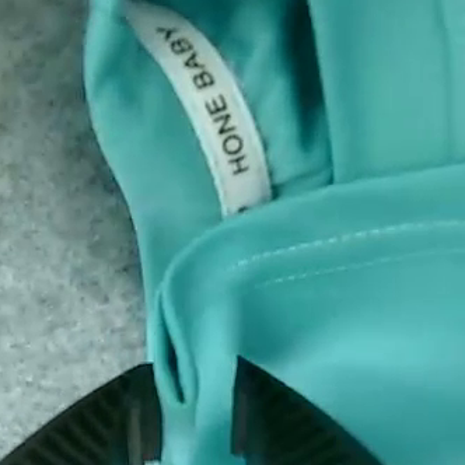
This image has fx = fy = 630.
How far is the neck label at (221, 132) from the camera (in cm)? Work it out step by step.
Actual size ≈ 4.0 cm
Opposite edges: (159, 6), (257, 203)
Apparent size = sqrt((257 - 159)^2 + (203 - 6)^2) = 220 px
Distance from the camera = focal length * actual size / apparent size = 630 * 4.0 / 220 = 11.5 cm
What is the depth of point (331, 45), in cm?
11.3
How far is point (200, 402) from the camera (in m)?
0.131
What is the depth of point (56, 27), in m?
0.122
